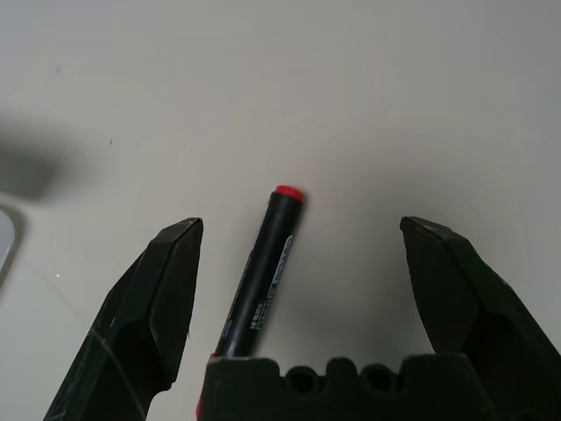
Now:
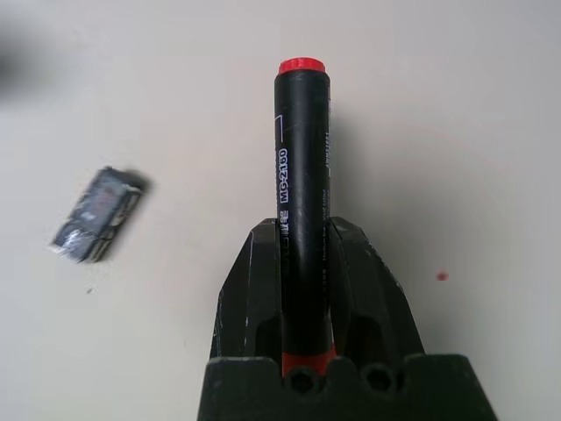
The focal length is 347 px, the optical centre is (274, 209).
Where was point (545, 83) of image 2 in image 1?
[514, 118]
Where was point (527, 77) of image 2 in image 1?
[497, 115]
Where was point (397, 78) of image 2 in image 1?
[386, 133]
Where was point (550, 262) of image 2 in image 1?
[551, 274]
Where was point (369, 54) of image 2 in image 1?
[359, 116]
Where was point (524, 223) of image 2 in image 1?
[520, 242]
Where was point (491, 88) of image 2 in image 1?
[468, 128]
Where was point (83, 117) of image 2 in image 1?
[123, 206]
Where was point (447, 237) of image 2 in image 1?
hidden
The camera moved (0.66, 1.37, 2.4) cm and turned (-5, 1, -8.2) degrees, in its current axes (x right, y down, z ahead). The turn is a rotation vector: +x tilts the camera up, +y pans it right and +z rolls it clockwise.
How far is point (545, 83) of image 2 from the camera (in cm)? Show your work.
Same point in image 1: (514, 118)
Lens distortion: small
With the camera's turn undone = (514, 118) rotated by (5, -1, 8.2) degrees = (523, 122)
Disparity in y = 122 - 83 = 39 px
Pixels from centre = 122 - 209 = -87 px
Depth = (focal length * move down - pixels from centre * move ahead) / disparity = (347 * 1.37 - (-87) * 2.4) / 39 = (475.39 - (-208.8)) / 39 = 684.19 / 39 = 17.5 cm
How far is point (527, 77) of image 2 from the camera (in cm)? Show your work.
Same point in image 1: (497, 115)
Lens distortion: small
With the camera's turn undone = (497, 115) rotated by (5, -1, 8.2) degrees = (507, 116)
Disparity in y = 116 - 77 = 39 px
Pixels from centre = 116 - 209 = -93 px
Depth = (focal length * move down - pixels from centre * move ahead) / disparity = (347 * 1.37 - (-93) * 2.4) / 39 = (475.39 - (-223.2)) / 39 = 698.59 / 39 = 17.9 cm
